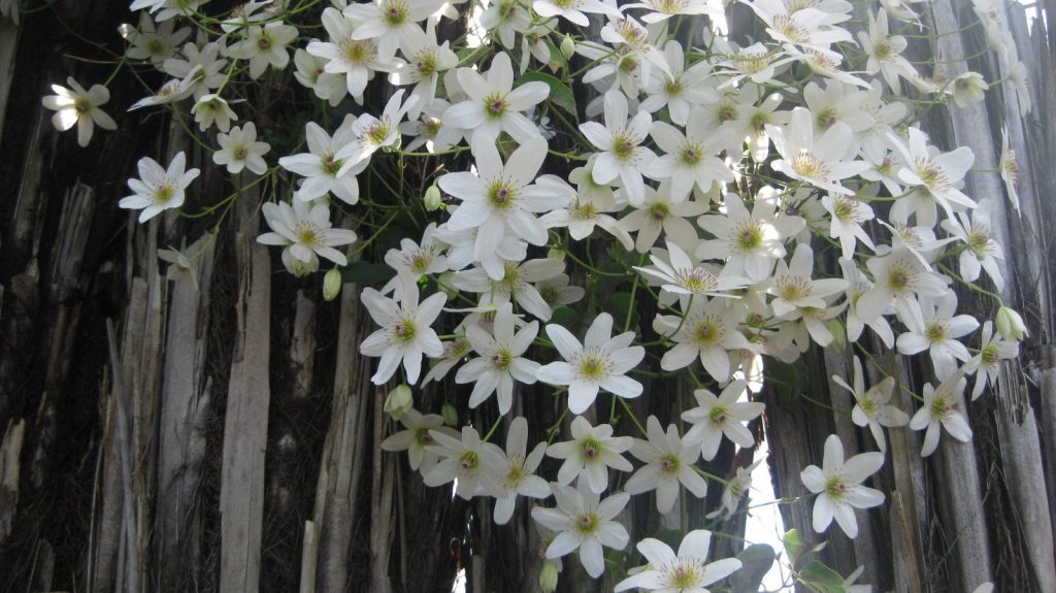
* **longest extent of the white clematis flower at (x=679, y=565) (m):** 0.07
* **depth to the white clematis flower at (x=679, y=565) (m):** 0.73
